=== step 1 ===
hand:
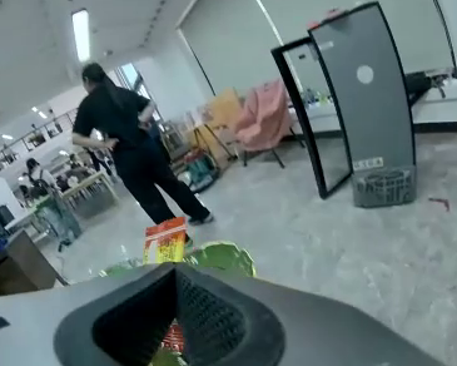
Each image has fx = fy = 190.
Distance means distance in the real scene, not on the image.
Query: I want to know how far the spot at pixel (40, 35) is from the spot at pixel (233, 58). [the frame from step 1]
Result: Between the spot at pixel (40, 35) and the spot at pixel (233, 58), the distance is 9.5 feet.
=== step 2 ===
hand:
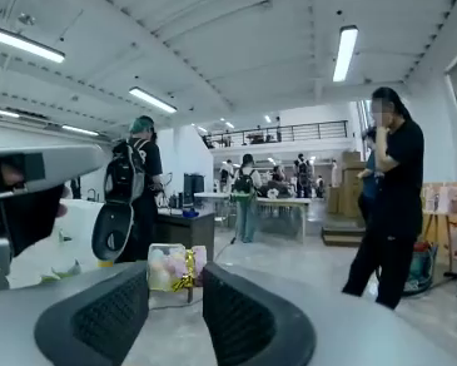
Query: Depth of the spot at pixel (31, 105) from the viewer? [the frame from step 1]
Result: From the lens, the spot at pixel (31, 105) is about 7.2 feet away.
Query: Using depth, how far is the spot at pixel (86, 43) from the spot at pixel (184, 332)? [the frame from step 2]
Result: The real-world distance between the spot at pixel (86, 43) and the spot at pixel (184, 332) is approximately 10.9 feet.
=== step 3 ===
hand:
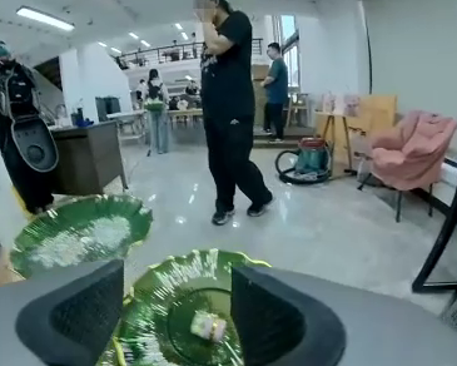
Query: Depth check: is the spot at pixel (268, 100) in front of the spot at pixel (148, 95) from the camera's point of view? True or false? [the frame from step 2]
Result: false
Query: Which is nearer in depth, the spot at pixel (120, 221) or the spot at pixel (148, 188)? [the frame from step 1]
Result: Of the two, the spot at pixel (120, 221) and the spot at pixel (148, 188), the one nearest the camera is the spot at pixel (148, 188).
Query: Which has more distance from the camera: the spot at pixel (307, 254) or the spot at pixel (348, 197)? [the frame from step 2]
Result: Depth comparison of the spot at pixel (348, 197) and the spot at pixel (307, 254): the farther is the spot at pixel (348, 197).
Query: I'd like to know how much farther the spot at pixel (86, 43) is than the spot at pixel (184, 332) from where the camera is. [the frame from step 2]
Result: Relative to the spot at pixel (184, 332), the spot at pixel (86, 43) is further back by 1.6 feet.
